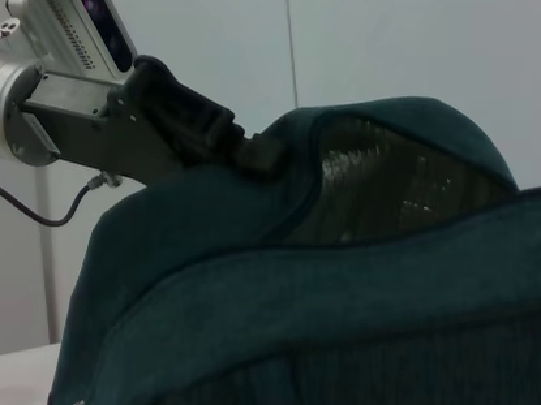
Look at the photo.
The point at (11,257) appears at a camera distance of 132.8cm.
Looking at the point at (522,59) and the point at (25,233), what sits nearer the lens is the point at (522,59).
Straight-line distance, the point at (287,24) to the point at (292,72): 4.1cm.
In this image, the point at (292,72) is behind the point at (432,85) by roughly 12.1cm.
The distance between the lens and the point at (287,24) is 66.3cm.
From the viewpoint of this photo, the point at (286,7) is 66.0cm away.
